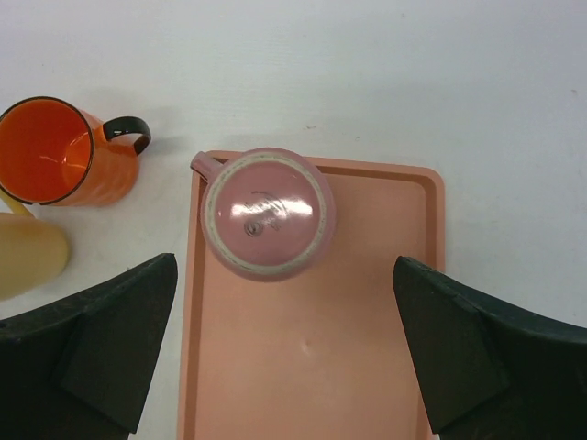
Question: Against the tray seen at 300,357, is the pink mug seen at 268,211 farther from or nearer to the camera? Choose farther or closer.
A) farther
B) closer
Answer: B

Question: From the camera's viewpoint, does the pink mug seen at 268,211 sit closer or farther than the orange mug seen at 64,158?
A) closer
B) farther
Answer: A

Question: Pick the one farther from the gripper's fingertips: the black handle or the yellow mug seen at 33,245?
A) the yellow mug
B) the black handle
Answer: A

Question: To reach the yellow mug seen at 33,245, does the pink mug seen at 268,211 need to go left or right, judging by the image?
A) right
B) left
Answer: B

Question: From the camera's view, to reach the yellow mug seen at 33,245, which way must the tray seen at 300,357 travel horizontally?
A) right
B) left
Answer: B

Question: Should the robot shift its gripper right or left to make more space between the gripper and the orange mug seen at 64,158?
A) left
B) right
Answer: B

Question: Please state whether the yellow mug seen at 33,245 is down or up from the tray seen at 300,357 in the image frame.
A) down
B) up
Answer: B

